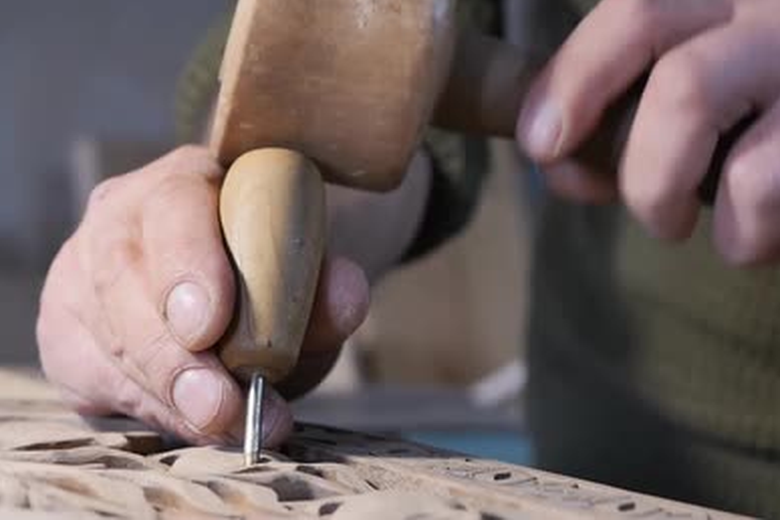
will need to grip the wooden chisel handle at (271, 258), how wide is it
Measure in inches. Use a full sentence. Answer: The true width of the wooden chisel handle at (271, 258) is 1.5 inches.
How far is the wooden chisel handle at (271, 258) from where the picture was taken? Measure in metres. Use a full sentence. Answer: The wooden chisel handle at (271, 258) lies at roughly 0.926 metres from the camera.
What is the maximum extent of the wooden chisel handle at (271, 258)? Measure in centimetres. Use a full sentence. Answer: The length of the wooden chisel handle at (271, 258) is about 9.5 centimetres.
